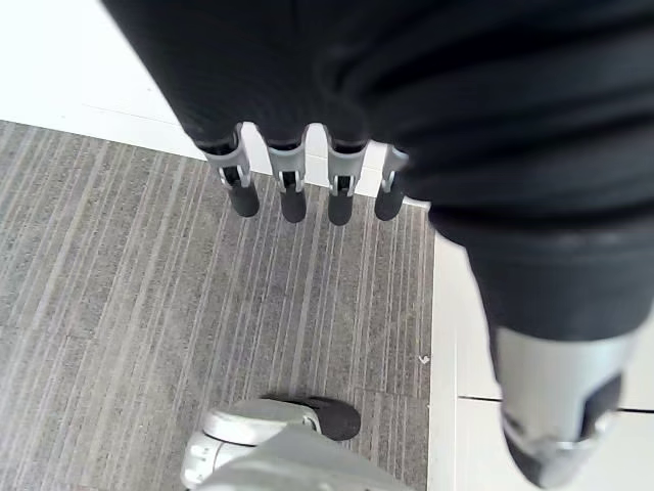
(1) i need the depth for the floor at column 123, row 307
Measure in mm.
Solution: 589
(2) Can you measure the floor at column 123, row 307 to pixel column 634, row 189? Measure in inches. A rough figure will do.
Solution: 28
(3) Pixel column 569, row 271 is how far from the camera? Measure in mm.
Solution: 71
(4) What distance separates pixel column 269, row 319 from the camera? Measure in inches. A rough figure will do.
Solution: 25
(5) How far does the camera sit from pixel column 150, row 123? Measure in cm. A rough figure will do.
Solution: 62
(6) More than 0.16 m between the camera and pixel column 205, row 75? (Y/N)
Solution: N
